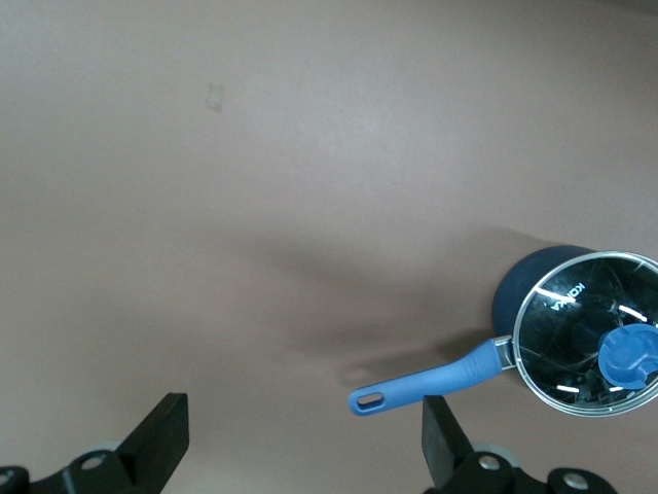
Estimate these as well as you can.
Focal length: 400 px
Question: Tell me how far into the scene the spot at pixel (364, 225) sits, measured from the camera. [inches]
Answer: About 18.4 in

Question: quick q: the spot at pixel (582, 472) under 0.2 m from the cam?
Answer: Yes

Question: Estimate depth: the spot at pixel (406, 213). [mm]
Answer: About 462 mm

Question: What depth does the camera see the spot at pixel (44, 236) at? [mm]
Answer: About 492 mm

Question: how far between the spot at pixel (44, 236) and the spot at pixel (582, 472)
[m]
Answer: About 0.581 m

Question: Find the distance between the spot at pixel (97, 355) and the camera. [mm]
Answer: About 515 mm

